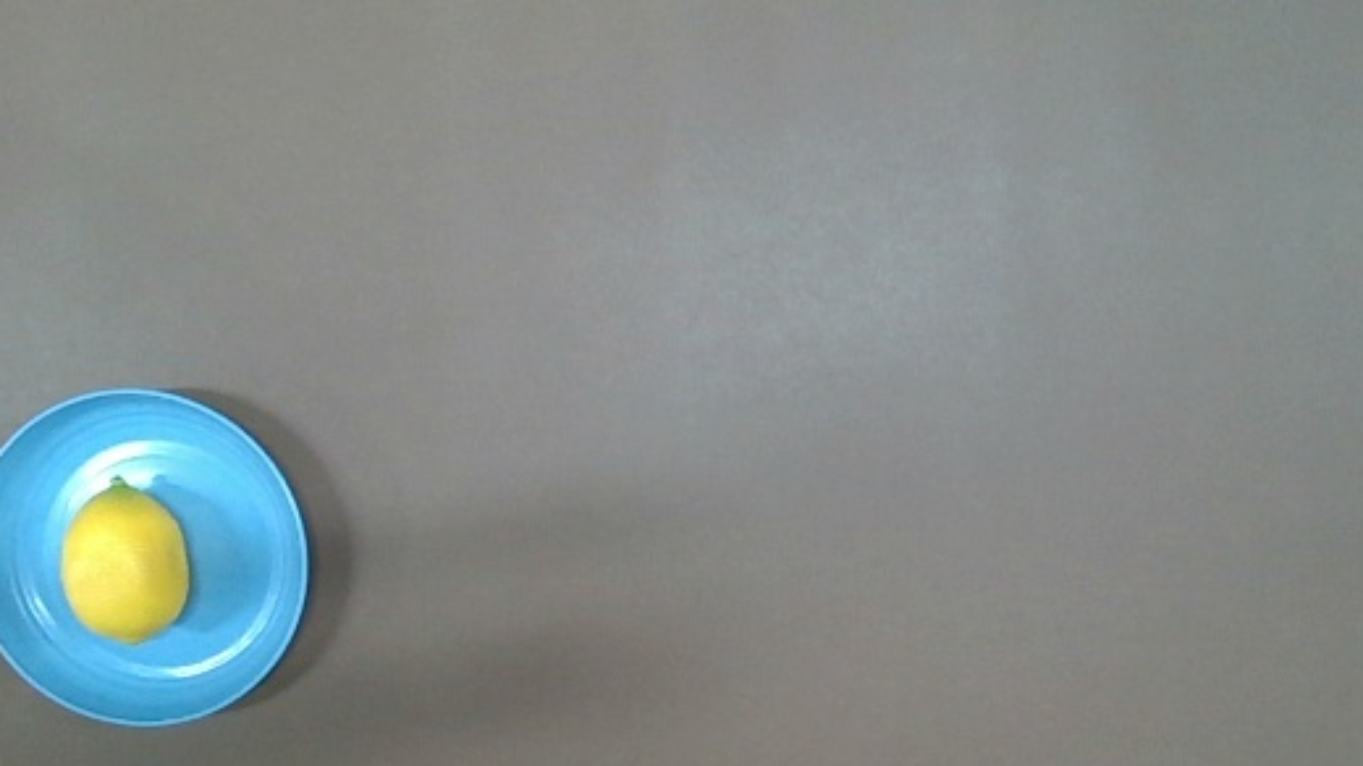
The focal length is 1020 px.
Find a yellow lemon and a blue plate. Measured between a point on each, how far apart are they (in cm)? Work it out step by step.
Yellow lemon: pixel (121, 562), depth ≈ 54.7 cm
Blue plate: pixel (245, 607), depth ≈ 60.1 cm
Difference across the image ≈ 5.4 cm
Depth difference = 60.1 - 54.7 = 5.4 cm
Straight-line distance = √(difference across the image² + depth difference²) = √(5.4² + 5.4²) = 7.6 cm
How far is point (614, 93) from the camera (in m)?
0.580
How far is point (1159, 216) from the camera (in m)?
0.585
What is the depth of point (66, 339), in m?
0.596
